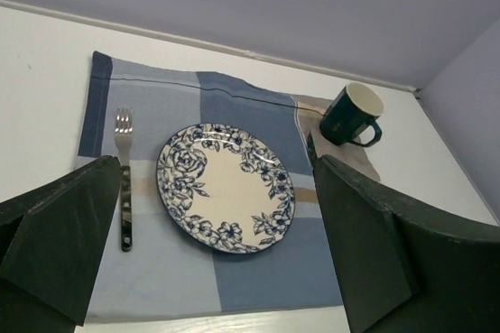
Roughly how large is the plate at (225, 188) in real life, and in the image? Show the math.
Physical span ≈ 21.3 cm
Edge pixels: (160, 155), (291, 220)
Span in the image = √((291 − 160)² + (220 − 155)²) = 146 px
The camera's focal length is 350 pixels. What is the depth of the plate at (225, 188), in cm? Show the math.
Distance from the camera = focal length × physical span / span in the image = 350 × 21.3 / 146 = 51.1 cm
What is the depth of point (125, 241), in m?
0.420
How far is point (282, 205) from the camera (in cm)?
53.6
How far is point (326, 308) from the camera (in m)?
0.469
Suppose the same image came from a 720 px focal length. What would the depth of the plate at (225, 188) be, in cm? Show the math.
Distance from the camera = focal length × physical span / span in the image = 720 × 21.3 / 146 = 105.0 cm
